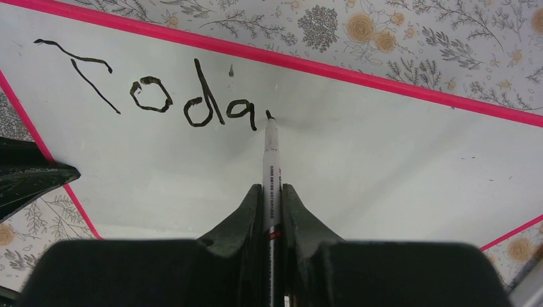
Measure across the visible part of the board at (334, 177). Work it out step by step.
True size ~ 40.6 cm
Endpoints: (20, 105), (526, 222)
Size in pixels = sqrt((526 - 20)**2 + (222 - 105)**2) = 519 px
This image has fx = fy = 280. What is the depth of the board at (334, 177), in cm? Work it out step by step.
Depth = focal length * true size / size in pixels = 280 * 40.6 / 519 = 21.9 cm
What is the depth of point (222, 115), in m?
0.178
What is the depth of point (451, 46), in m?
0.402
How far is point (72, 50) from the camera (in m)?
0.152
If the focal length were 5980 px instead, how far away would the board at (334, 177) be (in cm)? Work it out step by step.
Depth = focal length * true size / size in pixels = 5980 * 40.6 / 519 = 467.8 cm
